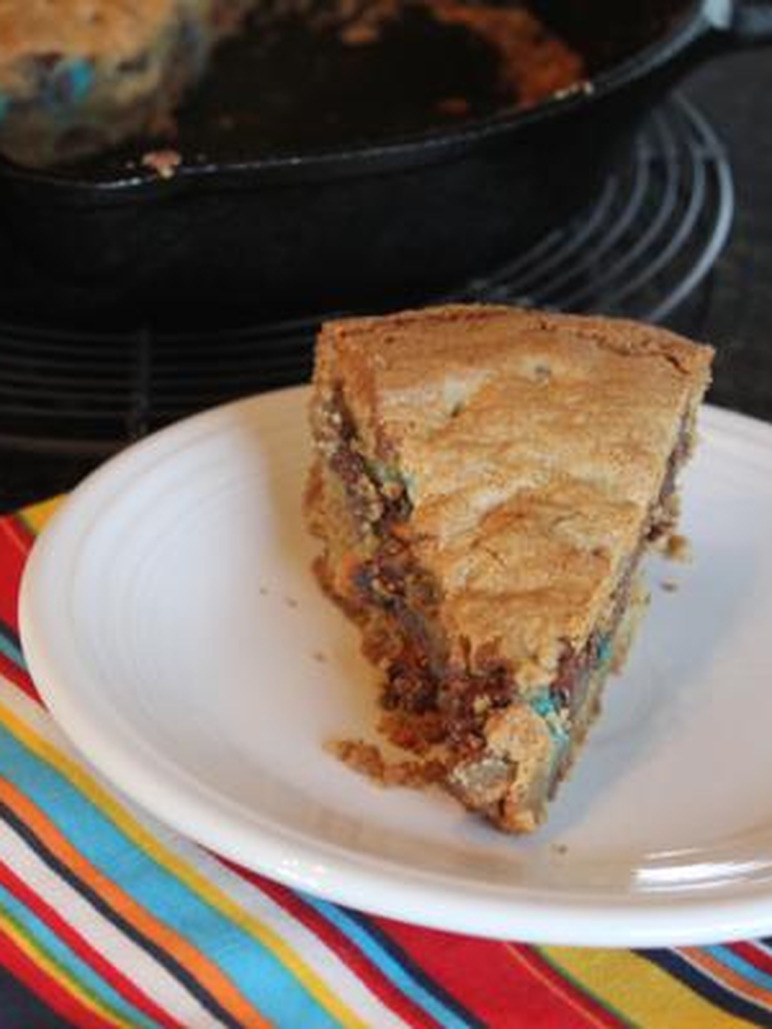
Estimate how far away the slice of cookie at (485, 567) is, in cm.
64.9
